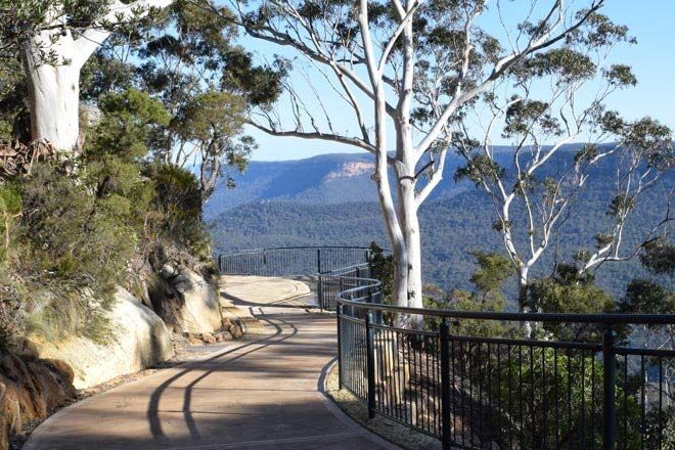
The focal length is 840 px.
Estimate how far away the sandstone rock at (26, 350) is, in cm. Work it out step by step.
Opposite edges: (16, 350), (38, 350)
Actual span ≈ 22.7 cm
Span in the image = 38 - 16 = 22 px
Distance from the camera = focal length × actual span / span in the image = 840 × 22.7 / 22 = 866.7 cm
